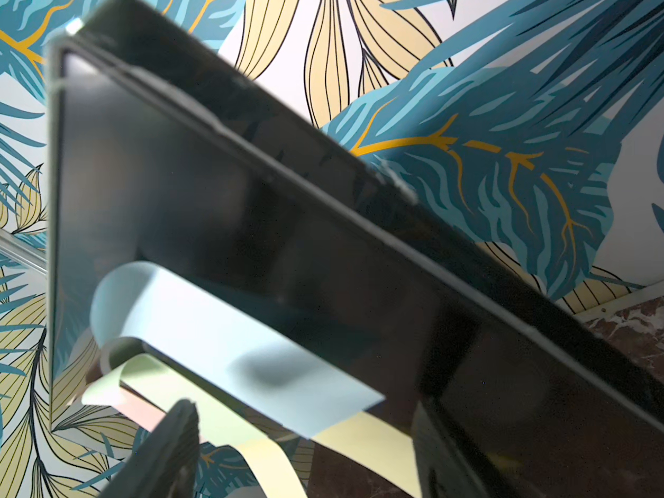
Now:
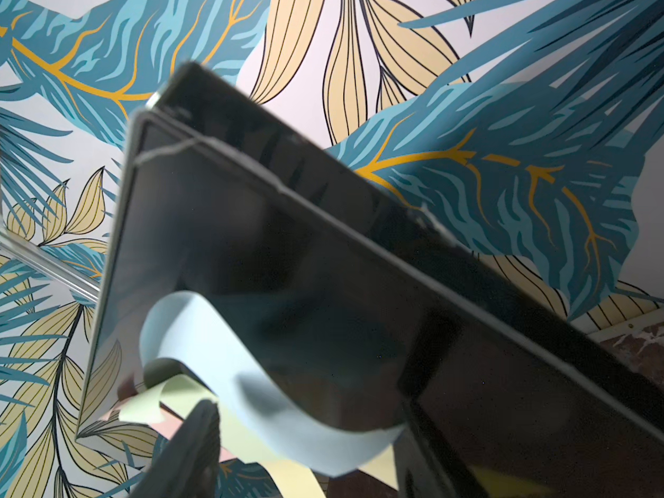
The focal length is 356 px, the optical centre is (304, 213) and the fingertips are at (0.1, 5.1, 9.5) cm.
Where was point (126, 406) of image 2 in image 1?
[90, 388]
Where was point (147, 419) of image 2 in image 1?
[110, 401]
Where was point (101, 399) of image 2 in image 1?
[74, 386]
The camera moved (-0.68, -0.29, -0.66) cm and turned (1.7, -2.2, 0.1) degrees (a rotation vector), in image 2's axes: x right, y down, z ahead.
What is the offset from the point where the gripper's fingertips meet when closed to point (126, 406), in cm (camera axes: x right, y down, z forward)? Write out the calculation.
Same point in image 1: (90, 388)
Lens distortion: small
Corrected for the turn = (90, 388) rotated by (-1.7, 2.2, -0.1) degrees = (105, 398)
Shift in x = 105 − 126 = -21 px
Pixels from centre = 105 − 304 = -199 px
Depth = (focal length × move right − pixels from centre × move ahead) / shift = (356 × (-0.68) − (-199) × (-0.66)) / (-21) = (-242.08 − 131.34) / (-21) = -373.42 / (-21) = 17.8 cm
Right of the camera ≈ -8.9 cm
Down from the camera ≈ 9.0 cm
Offset = (right, down, depth) − fingertips = (-8.9, 9.0, 17.8) − (0.1, 5.1, 9.5) = (-9.0, 3.9, 8.3) cm
Would the fingertips close on that exact spot? no
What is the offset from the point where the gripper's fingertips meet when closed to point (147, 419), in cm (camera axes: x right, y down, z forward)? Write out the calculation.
Same point in image 1: (110, 401)
Lens distortion: small
Corrected for the turn = (110, 401) rotated by (-1.7, 2.2, -0.1) degrees = (125, 411)
Shift in x = 125 − 147 = -22 px
Pixels from centre = 125 − 304 = -179 px
Depth = (focal length × move right − pixels from centre × move ahead) / shift = (356 × (-0.68) − (-179) × (-0.66)) / (-22) = (-242.08 − 118.14) / (-22) = -360.22 / (-22) = 16.4 cm
Right of the camera ≈ -7.2 cm
Down from the camera ≈ 8.9 cm
Offset = (right, down, depth) − fingertips = (-7.2, 8.9, 16.4) − (0.1, 5.1, 9.5) = (-7.3, 3.8, 6.9) cm
Would the fingertips close on that exact spot? no
